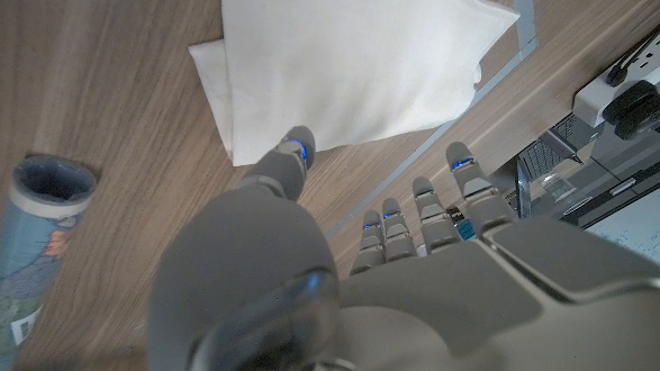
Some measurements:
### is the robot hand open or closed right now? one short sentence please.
the hand is open, with its thumb and fingers spread apart.

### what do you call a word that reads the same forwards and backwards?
a palindrome

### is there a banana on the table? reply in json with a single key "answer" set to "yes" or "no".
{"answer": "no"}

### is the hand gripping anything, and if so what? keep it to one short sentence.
the hand isn't gripping anything.

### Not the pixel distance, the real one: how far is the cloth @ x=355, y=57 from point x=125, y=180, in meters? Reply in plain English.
The direct distance between the cloth @ x=355, y=57 and point x=125, y=180 works out to 0.225 m.

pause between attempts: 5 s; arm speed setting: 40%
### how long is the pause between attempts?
5 s

